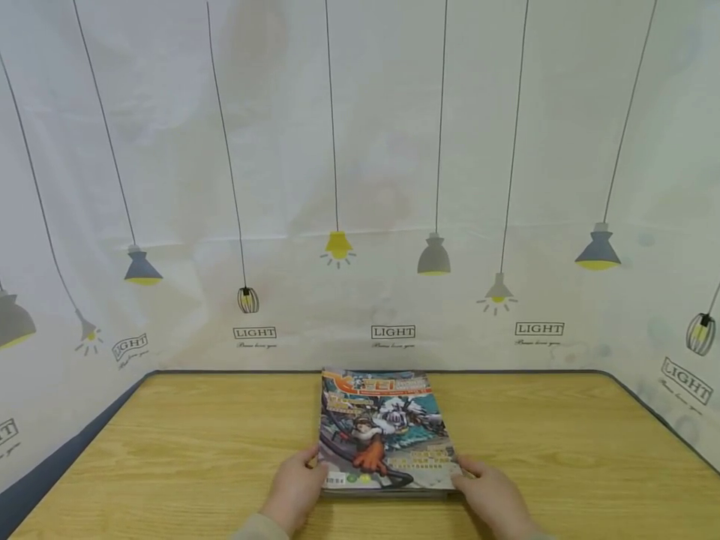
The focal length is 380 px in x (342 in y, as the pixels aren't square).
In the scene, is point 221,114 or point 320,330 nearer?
point 221,114

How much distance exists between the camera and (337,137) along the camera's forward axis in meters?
0.66

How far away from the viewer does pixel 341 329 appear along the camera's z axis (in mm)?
784

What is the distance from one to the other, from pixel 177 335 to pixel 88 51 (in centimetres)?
59.6

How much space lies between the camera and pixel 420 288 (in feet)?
2.52

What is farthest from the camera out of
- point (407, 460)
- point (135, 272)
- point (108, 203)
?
point (135, 272)

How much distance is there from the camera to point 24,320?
510mm

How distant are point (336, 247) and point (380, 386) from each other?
1.032 ft

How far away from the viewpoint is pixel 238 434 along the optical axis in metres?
0.65

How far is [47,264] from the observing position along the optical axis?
1.860 feet

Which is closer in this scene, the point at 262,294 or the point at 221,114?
the point at 221,114

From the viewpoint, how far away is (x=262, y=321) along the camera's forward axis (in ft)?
2.55

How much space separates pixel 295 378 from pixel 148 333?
1.097ft

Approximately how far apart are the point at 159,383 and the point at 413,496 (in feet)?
1.88

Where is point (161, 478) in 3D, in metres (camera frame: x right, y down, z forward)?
(-0.311, 0.363, 0.560)

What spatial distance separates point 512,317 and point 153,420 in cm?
73.4

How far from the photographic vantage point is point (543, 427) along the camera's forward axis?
674mm

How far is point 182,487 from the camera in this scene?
21.50 inches

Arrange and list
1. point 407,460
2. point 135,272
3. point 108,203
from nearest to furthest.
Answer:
point 407,460, point 108,203, point 135,272

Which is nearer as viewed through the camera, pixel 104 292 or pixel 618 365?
pixel 104 292

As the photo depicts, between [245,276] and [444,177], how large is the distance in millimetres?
435

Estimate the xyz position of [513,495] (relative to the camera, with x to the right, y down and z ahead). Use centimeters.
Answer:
(18.1, 30.0, 47.1)

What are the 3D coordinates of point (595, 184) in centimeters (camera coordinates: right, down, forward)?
(41.0, -16.7, 70.8)
